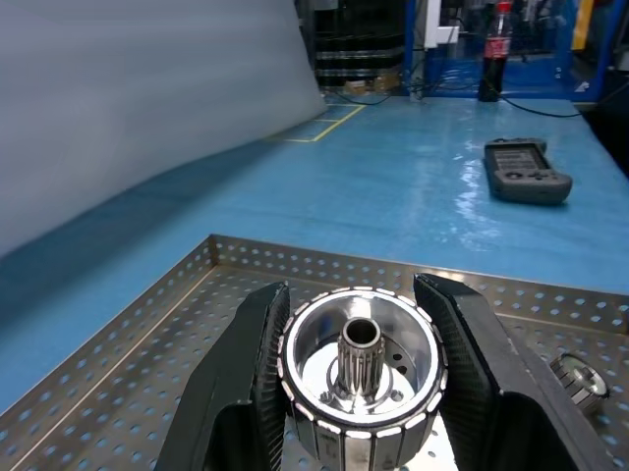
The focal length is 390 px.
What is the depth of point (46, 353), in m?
0.332
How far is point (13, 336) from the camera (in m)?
0.355
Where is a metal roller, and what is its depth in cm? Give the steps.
Position in the image: (364, 373)
Edges: (281, 379), (446, 379)
Apparent size = 446 - 281 = 165 px
Physical size ≈ 3.1 cm
Depth = focal length · physical size / apparent size = 390 · 3.1 / 165 = 7.3 cm
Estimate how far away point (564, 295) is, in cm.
30.5
